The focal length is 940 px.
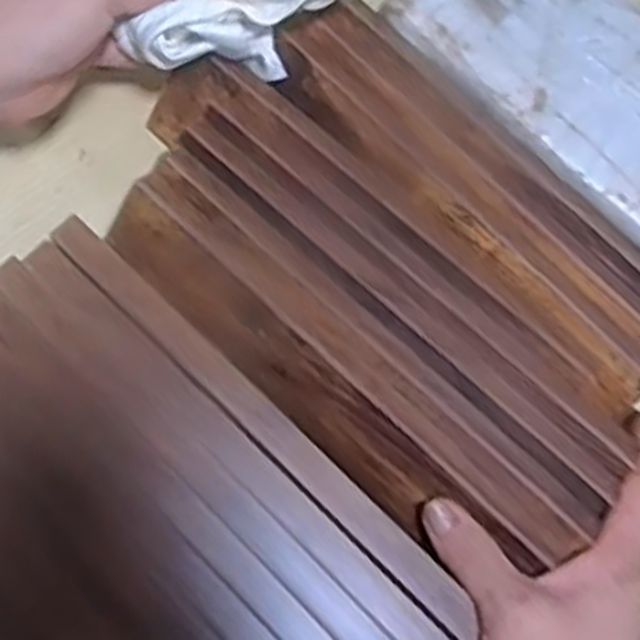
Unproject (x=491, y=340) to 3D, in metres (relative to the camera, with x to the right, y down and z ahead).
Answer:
(0.076, 0.007, 0.445)

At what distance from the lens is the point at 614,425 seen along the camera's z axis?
439 mm

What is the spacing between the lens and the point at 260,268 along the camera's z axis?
430 millimetres

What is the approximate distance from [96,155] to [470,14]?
214 millimetres

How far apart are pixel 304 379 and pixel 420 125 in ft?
0.46

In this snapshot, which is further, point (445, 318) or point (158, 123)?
point (158, 123)

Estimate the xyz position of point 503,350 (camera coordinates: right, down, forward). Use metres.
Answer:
(0.082, 0.011, 0.445)

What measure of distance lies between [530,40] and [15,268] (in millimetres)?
281

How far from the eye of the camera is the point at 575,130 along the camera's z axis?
46.7 cm

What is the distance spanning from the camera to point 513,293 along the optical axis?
1.487 ft

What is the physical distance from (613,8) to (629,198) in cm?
10.5

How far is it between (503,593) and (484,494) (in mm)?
45

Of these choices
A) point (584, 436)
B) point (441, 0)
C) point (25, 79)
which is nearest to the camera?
point (25, 79)

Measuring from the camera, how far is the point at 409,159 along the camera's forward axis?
0.46 m

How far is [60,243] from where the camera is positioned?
42.0cm

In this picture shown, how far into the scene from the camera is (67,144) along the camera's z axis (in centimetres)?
49.9

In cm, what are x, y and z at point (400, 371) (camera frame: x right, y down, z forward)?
(3.5, 2.1, 43.5)

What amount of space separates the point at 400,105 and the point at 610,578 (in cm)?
22.6

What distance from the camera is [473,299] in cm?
44.9

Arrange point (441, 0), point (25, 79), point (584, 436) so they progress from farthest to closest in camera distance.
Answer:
point (441, 0) > point (584, 436) > point (25, 79)

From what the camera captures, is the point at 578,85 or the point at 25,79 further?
the point at 578,85

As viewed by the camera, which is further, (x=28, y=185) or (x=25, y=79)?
(x=28, y=185)

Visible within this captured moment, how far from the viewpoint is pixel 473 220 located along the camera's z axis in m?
0.46
